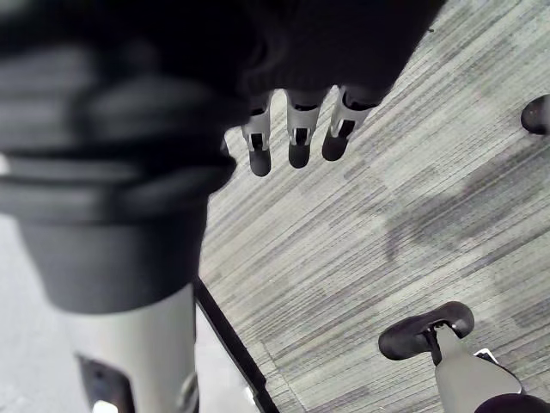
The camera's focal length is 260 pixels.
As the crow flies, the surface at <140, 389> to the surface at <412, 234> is 587 mm.
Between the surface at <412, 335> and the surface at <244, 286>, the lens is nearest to the surface at <412, 335>.
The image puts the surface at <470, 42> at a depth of 482 mm.
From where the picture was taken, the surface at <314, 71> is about 65 mm away.
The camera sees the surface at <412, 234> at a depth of 546 mm.
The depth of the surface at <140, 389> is 64 mm.
